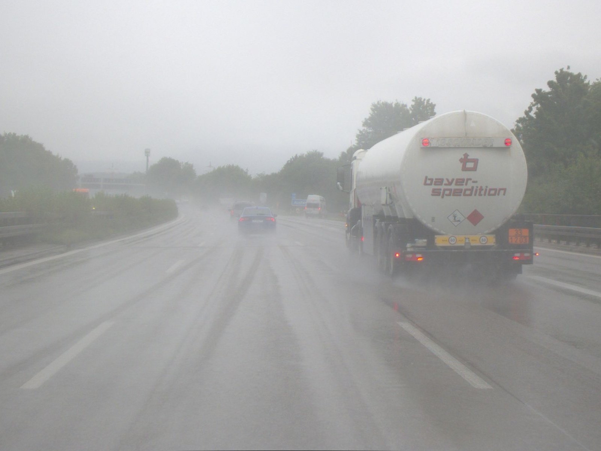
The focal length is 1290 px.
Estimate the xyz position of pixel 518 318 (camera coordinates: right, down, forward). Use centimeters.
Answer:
(390, 166, 2315)

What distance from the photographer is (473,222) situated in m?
23.2

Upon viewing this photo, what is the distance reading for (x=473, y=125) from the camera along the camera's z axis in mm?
23178

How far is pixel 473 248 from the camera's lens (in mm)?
23252

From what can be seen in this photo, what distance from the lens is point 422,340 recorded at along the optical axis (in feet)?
76.0

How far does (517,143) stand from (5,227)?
24.6 meters

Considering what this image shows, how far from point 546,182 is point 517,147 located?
82 cm

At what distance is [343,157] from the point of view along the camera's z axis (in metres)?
23.3

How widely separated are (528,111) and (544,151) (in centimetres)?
77

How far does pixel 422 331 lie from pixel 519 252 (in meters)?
2.25

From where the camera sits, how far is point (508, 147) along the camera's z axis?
23.1 meters

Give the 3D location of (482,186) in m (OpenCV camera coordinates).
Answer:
(3.26, -0.70, 23.15)

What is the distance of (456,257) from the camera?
2325 centimetres

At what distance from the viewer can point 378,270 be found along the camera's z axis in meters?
23.2

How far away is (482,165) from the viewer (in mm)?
23136

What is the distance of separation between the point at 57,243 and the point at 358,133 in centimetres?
2294

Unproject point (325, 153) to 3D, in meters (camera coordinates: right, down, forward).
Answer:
(0.44, -1.30, 23.29)

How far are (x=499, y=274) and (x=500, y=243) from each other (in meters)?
0.55
